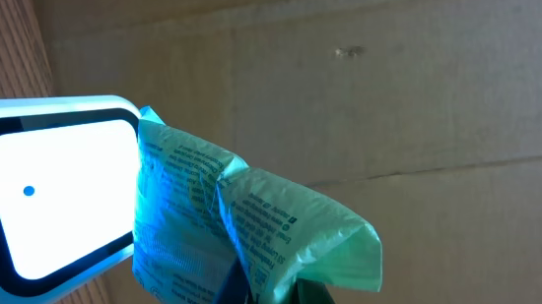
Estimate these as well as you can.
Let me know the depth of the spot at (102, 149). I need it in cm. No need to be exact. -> Close to 16 cm.
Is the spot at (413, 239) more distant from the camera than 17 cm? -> yes
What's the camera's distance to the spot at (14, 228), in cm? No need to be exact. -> The camera is 12 cm from the spot at (14, 228).
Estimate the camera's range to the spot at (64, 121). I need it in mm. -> It's 146 mm away.
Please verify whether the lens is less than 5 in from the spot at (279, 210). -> yes
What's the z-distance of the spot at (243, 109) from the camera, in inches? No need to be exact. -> I'd say 10 in.
